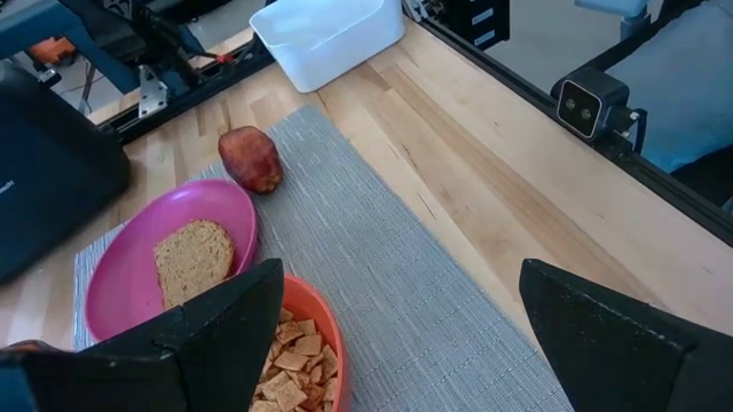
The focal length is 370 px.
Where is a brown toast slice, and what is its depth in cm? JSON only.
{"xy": [195, 253], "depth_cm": 37.3}
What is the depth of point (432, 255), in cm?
31.4
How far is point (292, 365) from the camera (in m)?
0.26
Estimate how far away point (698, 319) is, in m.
0.23
